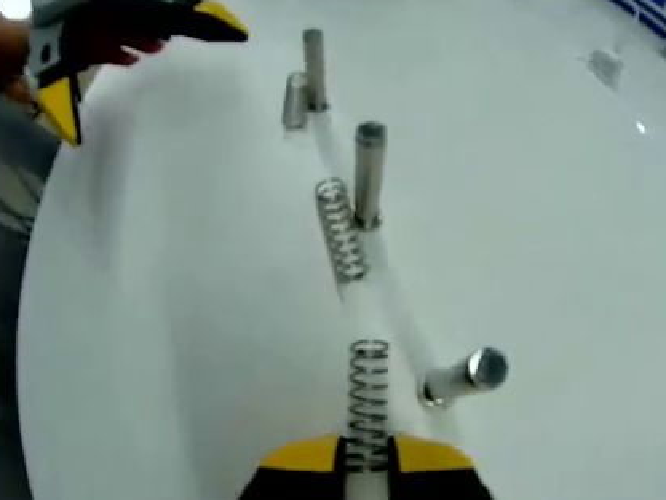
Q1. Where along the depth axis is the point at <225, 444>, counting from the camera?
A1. 4.6 in.

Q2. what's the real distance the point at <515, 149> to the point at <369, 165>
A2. 5.1 in.

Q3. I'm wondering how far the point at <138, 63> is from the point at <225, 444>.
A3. 15.4 in.

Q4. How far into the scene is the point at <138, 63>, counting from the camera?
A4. 11.6 in.

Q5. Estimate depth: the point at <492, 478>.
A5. 4.1 in.

